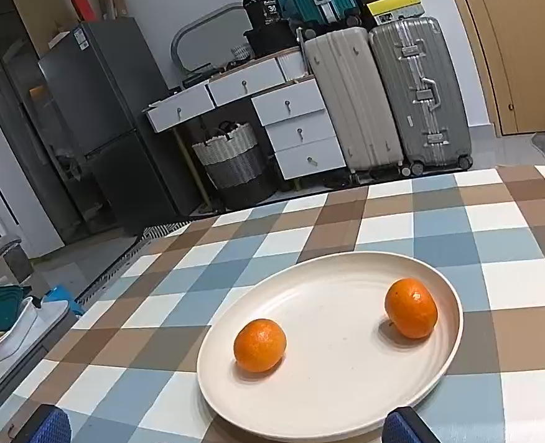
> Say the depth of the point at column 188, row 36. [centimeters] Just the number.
221
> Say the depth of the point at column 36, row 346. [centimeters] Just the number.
69
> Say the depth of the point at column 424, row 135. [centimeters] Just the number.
167
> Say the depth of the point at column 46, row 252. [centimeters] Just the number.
298
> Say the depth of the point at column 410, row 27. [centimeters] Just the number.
147
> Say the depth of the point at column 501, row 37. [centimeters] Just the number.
172
